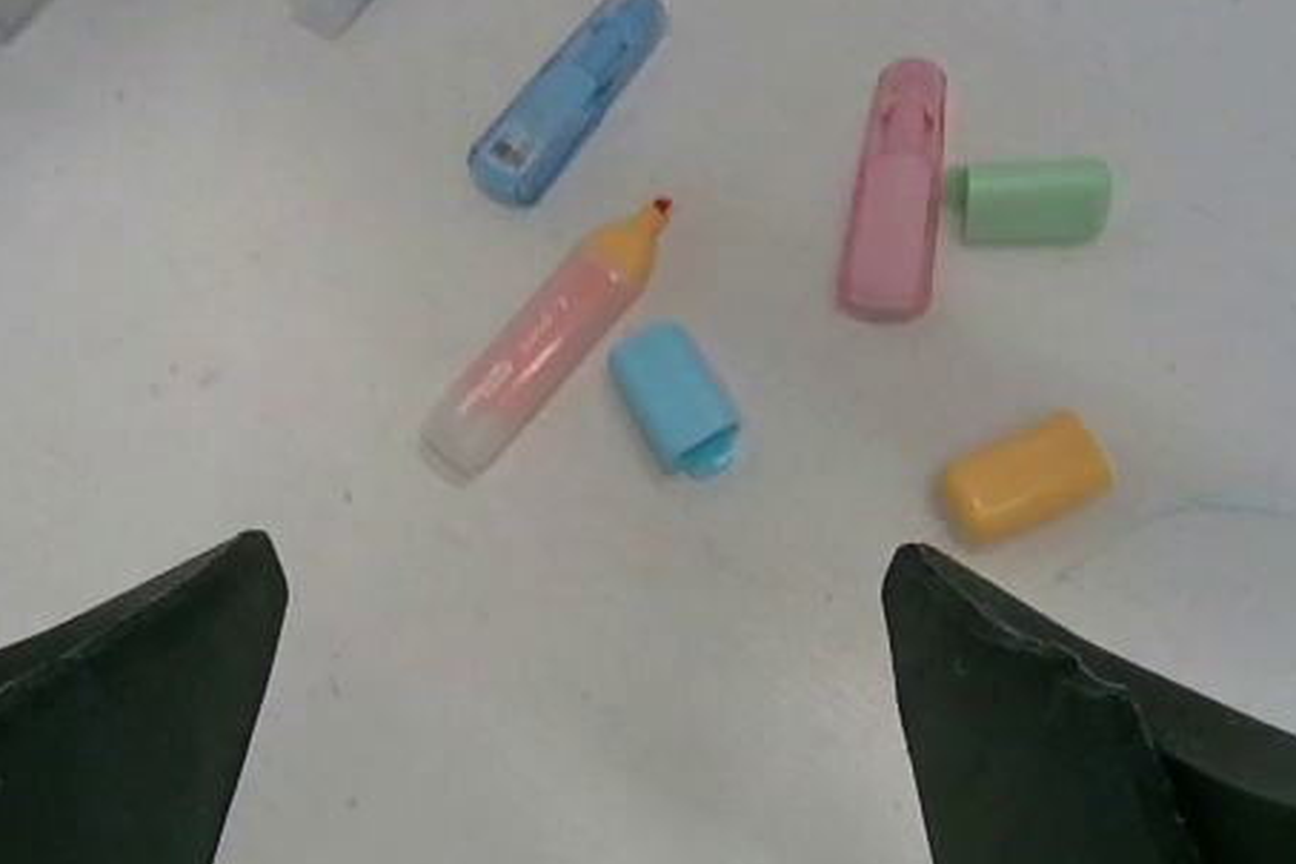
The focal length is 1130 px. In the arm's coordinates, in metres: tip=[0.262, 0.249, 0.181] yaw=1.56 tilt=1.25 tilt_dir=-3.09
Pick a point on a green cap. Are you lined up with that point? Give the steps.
Green cap: pixel (1011, 201)
Going straight down, the gripper lands at: (717, 721)
Error right in the image ≈ 0.089 m
Error up in the image ≈ 0.138 m
Image right, in the arm's axes = (cos(yaw), sin(yaw)) = (cos(1.56), sin(1.56)) = (0.011, 1.000)
Image up, in the arm's axes = (-sin(yaw), cos(yaw)) = (-1.000, 0.011)
Move = error right × image right + error up × image up = 0.089 × (0.011, 1.000) + 0.138 × (-1.000, 0.011) = (-0.137, 0.091) m
New position = tip + move = (0.262, 0.249) + (-0.137, 0.091) = (0.125, 0.340) m
Distance to move = √((-0.137)² + 0.091²) = 0.164 m
Lined up (within 0.02 m)? 0.164 ≥ 0.02, so no
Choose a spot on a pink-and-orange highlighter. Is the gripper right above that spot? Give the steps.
Pink-and-orange highlighter: pixel (565, 316)
Going straight down, the gripper lands at: (717, 721)
Error right in the image ≈ -0.041 m
Error up in the image ≈ 0.117 m
Image right, in the arm's axes = (cos(yaw), sin(yaw)) = (cos(1.56), sin(1.56)) = (0.011, 1.000)
Image up, in the arm's axes = (-sin(yaw), cos(yaw)) = (-1.000, 0.011)
Move = error right × image right + error up × image up = -0.041 × (0.011, 1.000) + 0.117 × (-1.000, 0.011) = (-0.117, -0.040) m
New position = tip + move = (0.262, 0.249) + (-0.117, -0.040) = (0.145, 0.209) m
Distance to move = √((-0.117)² + (-0.040)²) = 0.124 m
Lined up (within 0.02 m)? 0.124 ≥ 0.02, so no
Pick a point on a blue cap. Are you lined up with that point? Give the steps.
Blue cap: pixel (673, 393)
Going straight down, the gripper lands at: (717, 721)
Error right in the image ≈ -0.008 m
Error up in the image ≈ 0.088 m
Image right, in the arm's axes = (cos(yaw), sin(yaw)) = (cos(1.56), sin(1.56)) = (0.011, 1.000)
Image up, in the arm's axes = (-sin(yaw), cos(yaw)) = (-1.000, 0.011)
Move = error right × image right + error up × image up = -0.008 × (0.011, 1.000) + 0.088 × (-1.000, 0.011) = (-0.088, -0.007) m
New position = tip + move = (0.262, 0.249) + (-0.088, -0.007) = (0.174, 0.242) m
Distance to move = √((-0.088)² + (-0.007)²) = 0.088 m
Lined up (within 0.02 m)? 0.088 ≥ 0.02, so no
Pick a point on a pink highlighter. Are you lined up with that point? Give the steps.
Pink highlighter: pixel (885, 284)
Going straight down, the gripper lands at: (717, 721)
Error right in the image ≈ 0.053 m
Error up in the image ≈ 0.119 m
Image right, in the arm's axes = (cos(yaw), sin(yaw)) = (cos(1.56), sin(1.56)) = (0.011, 1.000)
Image up, in the arm's axes = (-sin(yaw), cos(yaw)) = (-1.000, 0.011)
Move = error right × image right + error up × image up = 0.053 × (0.011, 1.000) + 0.119 × (-1.000, 0.011) = (-0.118, 0.054) m
New position = tip + move = (0.262, 0.249) + (-0.118, 0.054) = (0.144, 0.303) m
Distance to move = √((-0.118)² + 0.054²) = 0.130 m
Lined up (within 0.02 m)? 0.130 ≥ 0.02, so no
